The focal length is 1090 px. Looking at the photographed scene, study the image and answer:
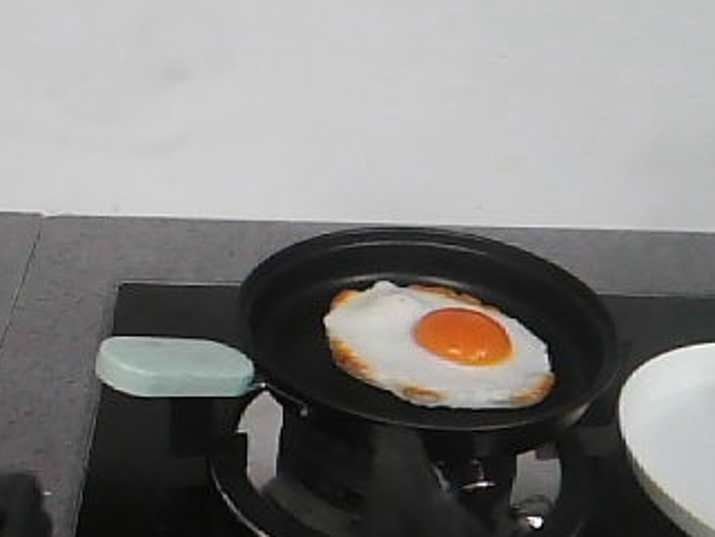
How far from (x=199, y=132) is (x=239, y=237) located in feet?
0.25

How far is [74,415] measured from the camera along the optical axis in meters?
0.55

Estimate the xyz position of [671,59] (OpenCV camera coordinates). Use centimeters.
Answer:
(19.7, -13.3, 73.4)

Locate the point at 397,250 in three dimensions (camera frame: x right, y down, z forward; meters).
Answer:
(0.020, -0.009, 0.548)

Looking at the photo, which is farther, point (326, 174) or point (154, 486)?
point (326, 174)

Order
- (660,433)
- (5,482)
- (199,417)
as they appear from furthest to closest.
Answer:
(660,433), (199,417), (5,482)

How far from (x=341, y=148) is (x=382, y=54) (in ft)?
0.22

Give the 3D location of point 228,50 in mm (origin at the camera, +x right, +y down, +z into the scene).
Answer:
(-83, -140, 698)

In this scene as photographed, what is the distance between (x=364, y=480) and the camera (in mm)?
466

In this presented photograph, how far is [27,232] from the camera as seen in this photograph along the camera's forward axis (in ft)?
2.35

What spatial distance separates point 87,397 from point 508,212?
1.131 ft

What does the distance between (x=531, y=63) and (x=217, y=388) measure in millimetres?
397

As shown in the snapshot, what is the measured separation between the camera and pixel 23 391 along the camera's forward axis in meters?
0.56

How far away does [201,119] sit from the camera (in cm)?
72.0

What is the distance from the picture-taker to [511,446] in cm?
42.9

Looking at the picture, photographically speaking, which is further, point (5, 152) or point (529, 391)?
point (5, 152)

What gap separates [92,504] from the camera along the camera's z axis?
1.588 feet

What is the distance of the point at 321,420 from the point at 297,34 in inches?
13.33

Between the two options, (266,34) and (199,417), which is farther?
(266,34)

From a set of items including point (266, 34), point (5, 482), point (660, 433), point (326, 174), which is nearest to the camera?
point (5, 482)

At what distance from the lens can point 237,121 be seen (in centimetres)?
72.3

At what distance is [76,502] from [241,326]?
0.382 feet

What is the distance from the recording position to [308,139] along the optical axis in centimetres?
73.5
